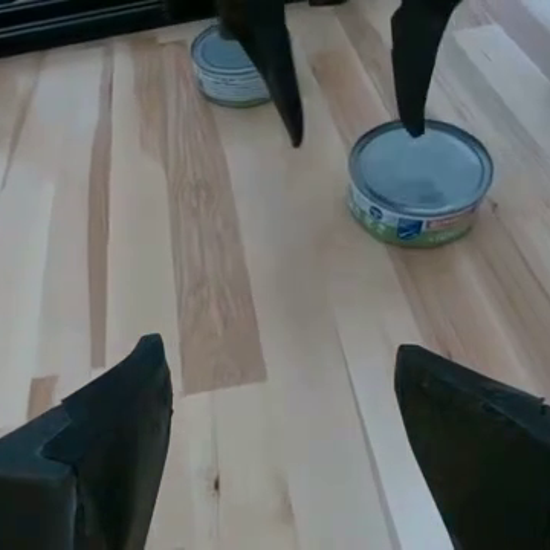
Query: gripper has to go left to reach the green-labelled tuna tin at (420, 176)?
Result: No
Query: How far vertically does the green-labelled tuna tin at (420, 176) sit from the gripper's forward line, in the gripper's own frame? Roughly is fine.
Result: Up: 0.01 m
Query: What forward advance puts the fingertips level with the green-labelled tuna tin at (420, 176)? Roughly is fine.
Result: 0.21 m
